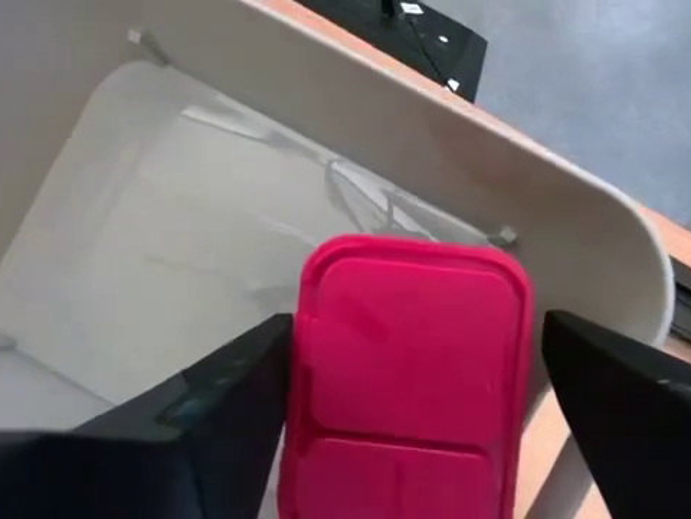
The red packet located at (409, 378) has a depth from the camera of 91 mm.
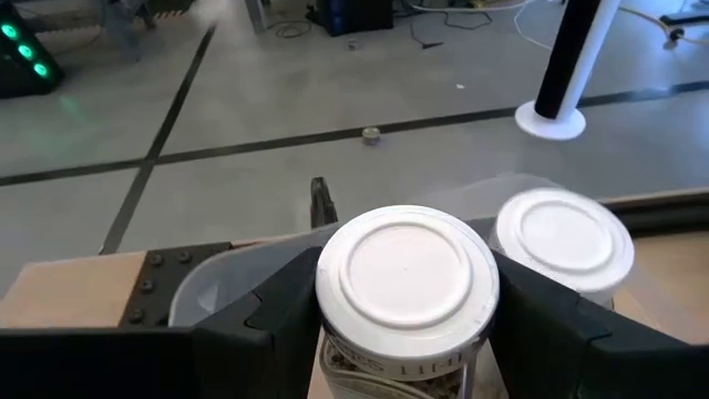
The spot at (193, 48) has a depth from the camera of 2582 mm.
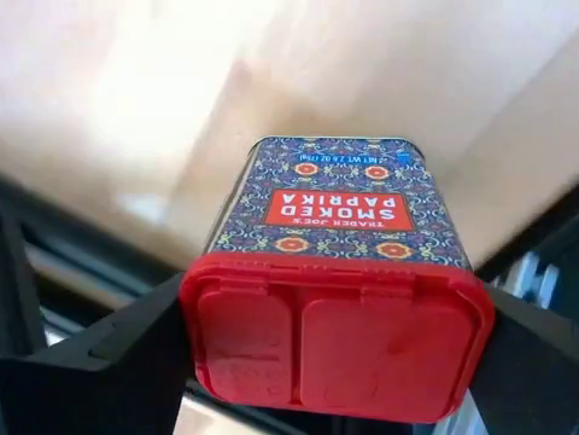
The spot at (163, 175) has a depth from the camera of 182 mm.
